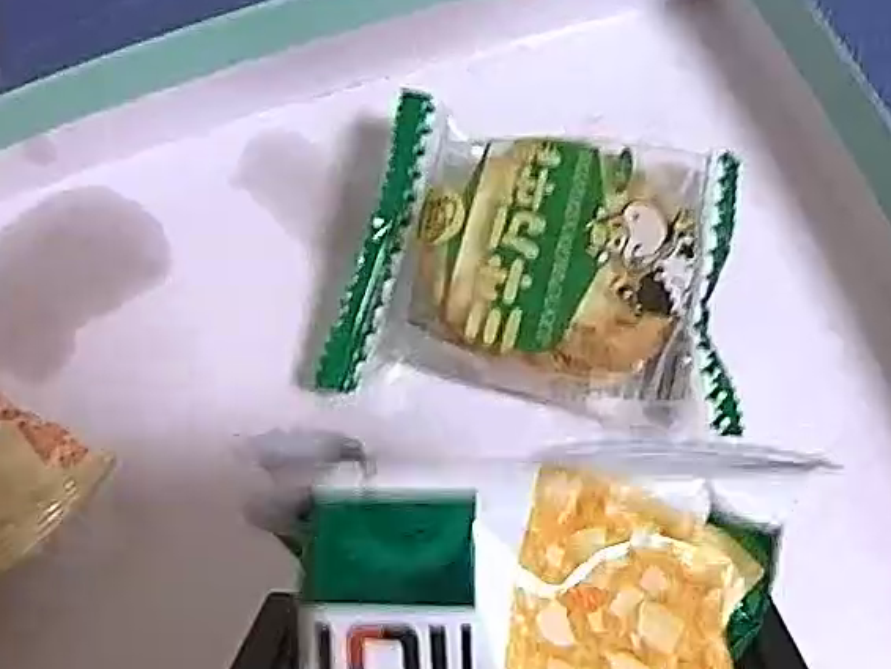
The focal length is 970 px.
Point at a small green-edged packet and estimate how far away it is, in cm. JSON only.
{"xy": [548, 265], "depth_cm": 17.6}
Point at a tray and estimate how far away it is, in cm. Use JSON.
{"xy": [137, 236], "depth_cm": 20.9}
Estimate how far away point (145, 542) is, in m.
0.179
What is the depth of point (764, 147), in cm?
21.1
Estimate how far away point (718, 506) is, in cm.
10.2
